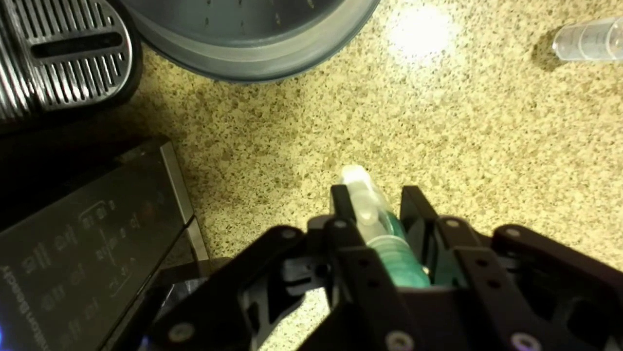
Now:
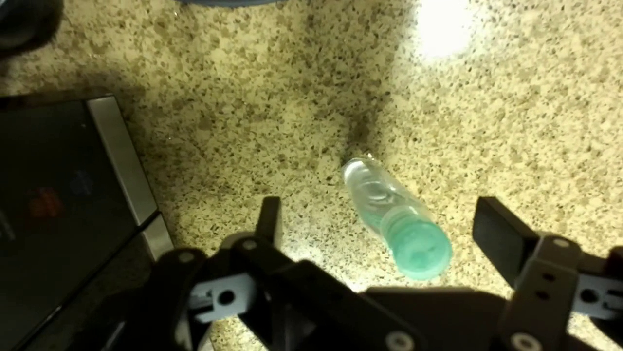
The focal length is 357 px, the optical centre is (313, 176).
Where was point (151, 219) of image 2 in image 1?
[191, 220]
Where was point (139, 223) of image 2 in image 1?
[185, 222]
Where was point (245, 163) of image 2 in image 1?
[252, 183]
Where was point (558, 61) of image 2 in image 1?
[459, 120]
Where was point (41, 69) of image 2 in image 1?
[118, 119]
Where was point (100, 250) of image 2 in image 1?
[169, 237]
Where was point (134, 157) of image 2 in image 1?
[181, 179]
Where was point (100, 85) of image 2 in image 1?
[158, 131]
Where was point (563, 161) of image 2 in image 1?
[466, 185]
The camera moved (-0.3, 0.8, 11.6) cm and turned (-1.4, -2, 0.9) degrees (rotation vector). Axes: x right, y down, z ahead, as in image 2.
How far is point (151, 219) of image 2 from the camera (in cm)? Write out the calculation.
Match in image 1: (191, 220)
Lens distortion: small
Without the rotation = (191, 220) rotated by (1.4, 2, -0.9) degrees = (206, 213)
Disparity in x = 206 − 151 = 55 px
Pixels from centre = 206 − 313 = -107 px
Depth = (focal length × move right − pixels from centre × move ahead) / disparity = (357 × (-0.3) − (-107) × 11.6) / 55 = (-107.1 − (-1241.2)) / 55 = 1134.1 / 55 = 20.6 cm
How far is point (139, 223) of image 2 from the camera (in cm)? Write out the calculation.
Match in image 1: (185, 222)
Lens distortion: small
Without the rotation = (185, 222) rotated by (1.4, 2, -0.9) degrees = (200, 215)
Disparity in x = 200 − 139 = 61 px
Pixels from centre = 200 − 313 = -113 px
Depth = (focal length × move right − pixels from centre × move ahead) / disparity = (357 × (-0.3) − (-113) × 11.6) / 61 = (-107.1 − (-1310.8)) / 61 = 1203.7 / 61 = 19.7 cm
